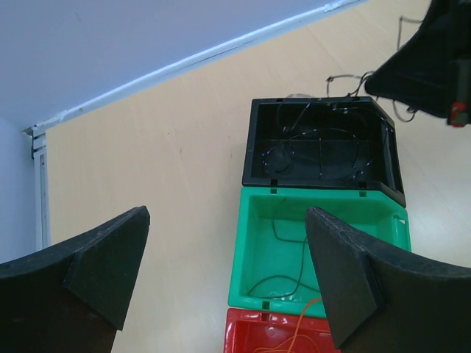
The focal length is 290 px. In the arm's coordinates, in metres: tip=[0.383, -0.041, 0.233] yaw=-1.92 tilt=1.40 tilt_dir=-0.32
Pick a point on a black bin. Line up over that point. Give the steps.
Black bin: at (307, 143)
Where the gripper would land: (265, 283)
Error right in the picture ≈ 0.070 m
Error up in the picture ≈ 0.185 m
Picture right, in the arm's axes = (cos(yaw), sin(yaw)) = (cos(-1.92), sin(-1.92)) = (-0.342, -0.940)
Picture up, in the arm's axes = (-sin(yaw), cos(yaw)) = (0.940, -0.342)
Move = error right * picture right + error up * picture up = 0.070 * (-0.342, -0.940) + 0.185 * (0.940, -0.342) = (0.150, -0.129) m
Target = tip + move = (0.383, -0.041) + (0.150, -0.129) = (0.533, -0.170) m
Distance to move = sqrt(0.150^2 + (-0.129)^2) = 0.198 m
Lined up before moving (within 0.02 m)? 0.198 >= 0.02, so no
